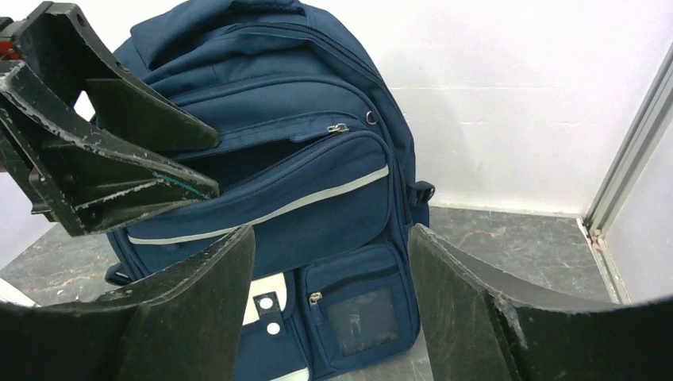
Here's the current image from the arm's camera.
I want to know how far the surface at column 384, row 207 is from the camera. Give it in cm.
34

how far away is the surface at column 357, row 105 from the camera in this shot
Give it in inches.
12

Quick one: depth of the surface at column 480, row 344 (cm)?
8

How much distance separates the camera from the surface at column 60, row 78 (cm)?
20

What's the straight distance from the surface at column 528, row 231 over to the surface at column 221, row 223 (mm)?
554

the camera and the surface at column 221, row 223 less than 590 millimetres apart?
Yes

